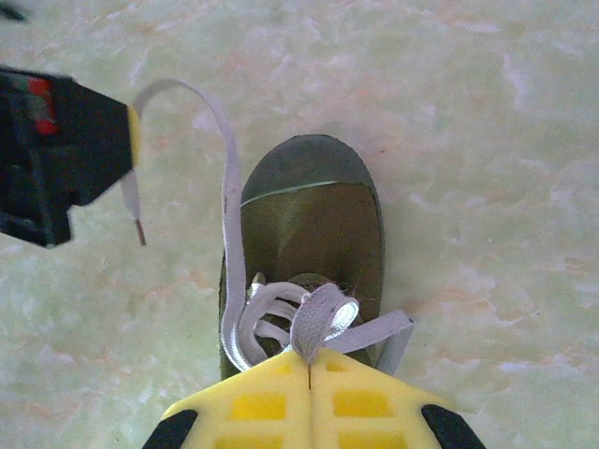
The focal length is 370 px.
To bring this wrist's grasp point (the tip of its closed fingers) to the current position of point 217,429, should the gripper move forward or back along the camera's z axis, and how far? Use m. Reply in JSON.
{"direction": "back", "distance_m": 0.034}

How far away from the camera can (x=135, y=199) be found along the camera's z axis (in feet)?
0.99

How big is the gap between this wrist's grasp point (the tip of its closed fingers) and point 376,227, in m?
0.12

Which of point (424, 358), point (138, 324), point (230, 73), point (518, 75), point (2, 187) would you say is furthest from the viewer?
point (230, 73)

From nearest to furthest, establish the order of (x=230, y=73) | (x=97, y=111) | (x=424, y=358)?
(x=97, y=111), (x=424, y=358), (x=230, y=73)

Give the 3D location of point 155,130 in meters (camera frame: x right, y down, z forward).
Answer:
(-0.126, -0.082, 0.314)

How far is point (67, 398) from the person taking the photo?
0.28 meters

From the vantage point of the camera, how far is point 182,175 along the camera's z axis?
295mm

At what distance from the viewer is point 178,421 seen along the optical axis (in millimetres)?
61

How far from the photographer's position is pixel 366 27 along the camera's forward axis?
10.83 inches

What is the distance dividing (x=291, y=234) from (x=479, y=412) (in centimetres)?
14.4

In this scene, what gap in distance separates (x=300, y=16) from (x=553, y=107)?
0.650 ft

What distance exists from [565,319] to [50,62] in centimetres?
49.8

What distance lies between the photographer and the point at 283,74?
28.8cm

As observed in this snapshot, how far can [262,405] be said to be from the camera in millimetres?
73

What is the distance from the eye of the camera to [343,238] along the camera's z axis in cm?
20.1

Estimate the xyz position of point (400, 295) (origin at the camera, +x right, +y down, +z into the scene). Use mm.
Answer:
(61, 43, 226)

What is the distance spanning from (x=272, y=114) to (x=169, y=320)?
0.570 feet

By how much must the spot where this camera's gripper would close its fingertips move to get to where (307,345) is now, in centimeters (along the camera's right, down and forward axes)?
(0.0, -0.8, -0.7)

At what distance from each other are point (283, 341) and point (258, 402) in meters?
0.10

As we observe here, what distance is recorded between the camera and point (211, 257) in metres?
0.27

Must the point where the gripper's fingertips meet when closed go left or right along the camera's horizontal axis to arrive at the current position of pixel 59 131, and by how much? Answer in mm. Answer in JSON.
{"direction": "left", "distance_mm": 98}

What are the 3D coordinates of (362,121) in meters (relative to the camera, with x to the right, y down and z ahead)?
(0.043, -0.074, 0.259)

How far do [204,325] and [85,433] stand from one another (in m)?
0.12

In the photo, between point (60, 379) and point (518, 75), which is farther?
point (60, 379)

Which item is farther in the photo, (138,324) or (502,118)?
(138,324)

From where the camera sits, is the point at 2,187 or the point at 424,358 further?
the point at 424,358
